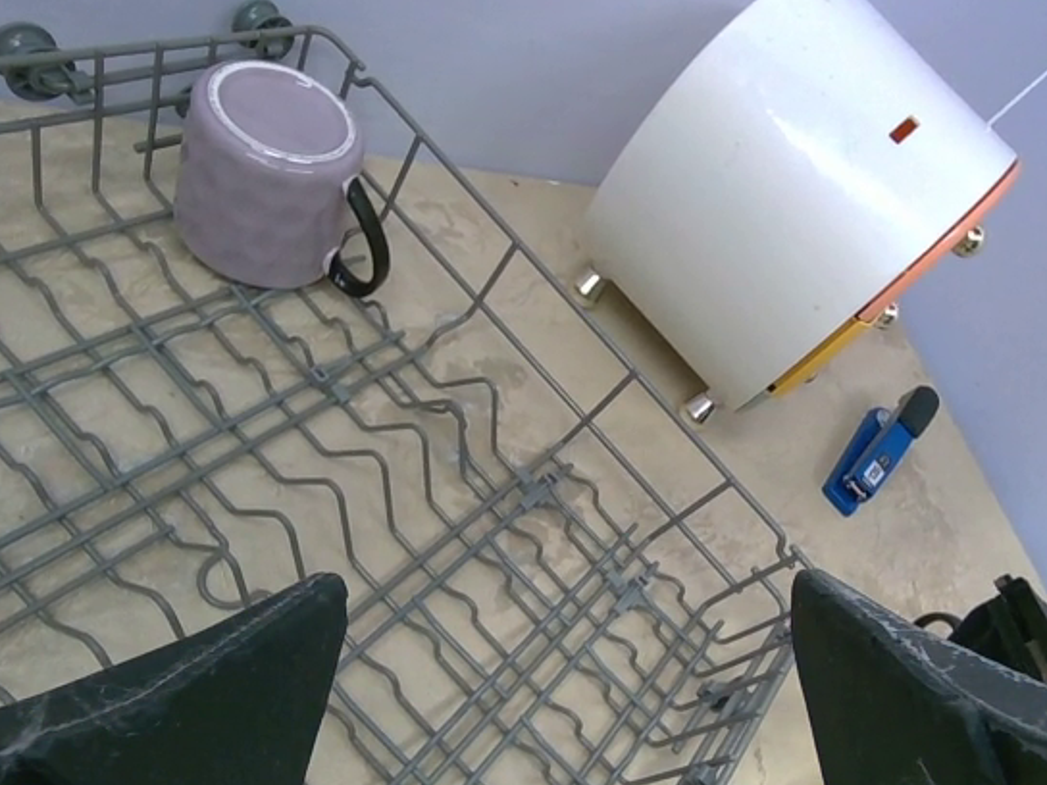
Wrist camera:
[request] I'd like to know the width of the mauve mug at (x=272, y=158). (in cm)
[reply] Approx. 8.5 cm.
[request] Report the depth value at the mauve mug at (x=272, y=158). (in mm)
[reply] Approx. 358 mm.
